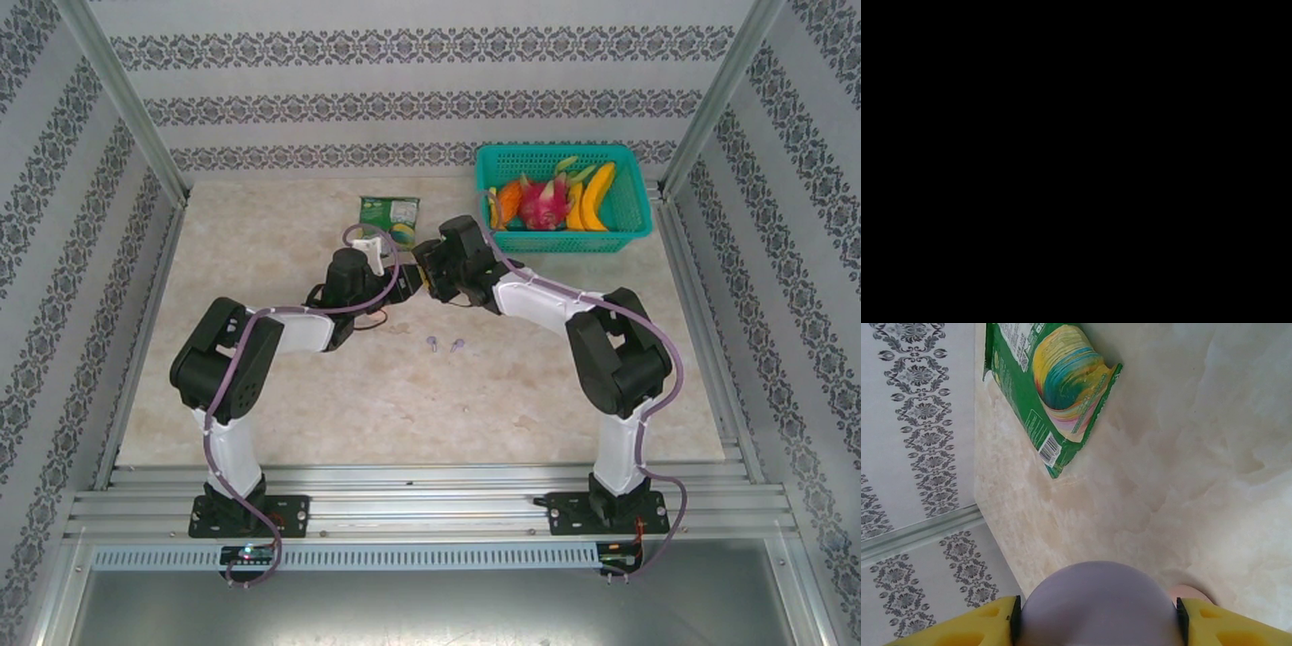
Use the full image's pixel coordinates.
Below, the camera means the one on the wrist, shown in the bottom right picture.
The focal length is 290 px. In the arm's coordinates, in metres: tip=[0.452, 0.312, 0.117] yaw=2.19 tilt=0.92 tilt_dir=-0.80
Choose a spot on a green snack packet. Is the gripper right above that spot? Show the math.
Green snack packet: pixel (1051, 390)
Going straight down, the gripper lands at: (1263, 506)
Error right in the image ≈ -0.151 m
Error up in the image ≈ 0.034 m
Image right, in the arm's axes = (cos(yaw), sin(yaw)) = (cos(2.19), sin(2.19)) = (-0.580, 0.814)
Image up, in the arm's axes = (-sin(yaw), cos(yaw)) = (-0.814, -0.580)
Move = error right · image right + error up · image up = -0.151 · (-0.580, 0.814) + 0.034 · (-0.814, -0.580) = (0.060, -0.143) m
New position = tip + move = (0.452, 0.312) + (0.060, -0.143) = (0.512, 0.169) m
Length of the move = √(0.060² + (-0.143)²) = 0.155 m
Lined up (within 0.02 m)? 0.155 ≥ 0.02, so no
